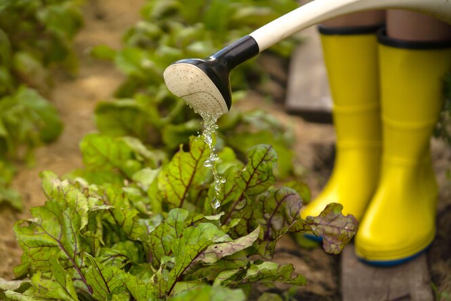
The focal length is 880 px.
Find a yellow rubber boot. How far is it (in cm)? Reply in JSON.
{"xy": [352, 118], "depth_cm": 116.5}
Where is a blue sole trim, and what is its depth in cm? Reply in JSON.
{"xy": [392, 262], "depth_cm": 109.5}
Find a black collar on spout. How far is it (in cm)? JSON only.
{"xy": [225, 64], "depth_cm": 84.2}
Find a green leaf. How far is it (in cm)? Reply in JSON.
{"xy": [55, 228], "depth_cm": 93.8}
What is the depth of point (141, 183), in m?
1.059
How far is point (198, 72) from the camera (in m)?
0.819
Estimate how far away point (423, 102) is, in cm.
106.5
